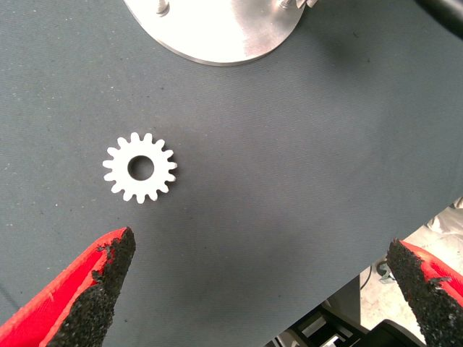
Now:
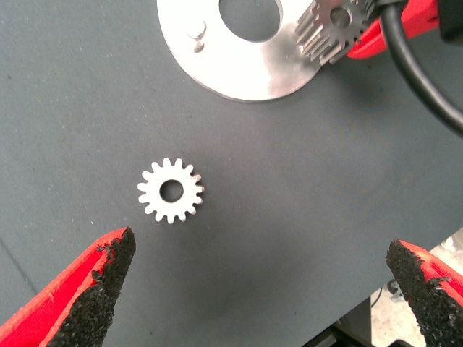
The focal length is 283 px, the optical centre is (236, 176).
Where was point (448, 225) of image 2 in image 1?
[436, 203]
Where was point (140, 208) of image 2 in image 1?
[107, 187]
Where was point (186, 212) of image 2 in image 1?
[157, 190]
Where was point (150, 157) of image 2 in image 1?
[119, 133]
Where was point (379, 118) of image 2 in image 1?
[366, 90]
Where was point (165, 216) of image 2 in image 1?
[134, 195]
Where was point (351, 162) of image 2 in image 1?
[336, 137]
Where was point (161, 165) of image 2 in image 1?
[129, 141]
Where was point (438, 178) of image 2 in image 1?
[427, 154]
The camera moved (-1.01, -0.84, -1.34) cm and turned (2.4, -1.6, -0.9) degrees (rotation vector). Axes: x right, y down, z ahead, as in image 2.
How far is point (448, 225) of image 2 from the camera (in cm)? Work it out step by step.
In image 1: (436, 203)
Lens distortion: small
Without the rotation = (436, 203) rotated by (-2.4, 1.6, 0.9) degrees = (449, 219)
Shift in y = 219 - 225 = -6 px, too small to triangulate
Estimated depth ≈ 26.1 cm
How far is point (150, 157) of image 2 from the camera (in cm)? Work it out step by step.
In image 1: (119, 133)
Lens distortion: small
Without the rotation = (119, 133) rotated by (-2.4, 1.6, 0.9) degrees = (129, 144)
Shift in x = 129 - 150 = -21 px
Pixels from centre = 129 - 236 = -107 px
Depth = (focal length * move right - pixels from centre * move ahead) / shift = (283 * (-1.01) - (-107) * (-1.34)) / (-21) = (-285.83 - 143.38) / (-21) = -429.21 / (-21) = 20.4 cm
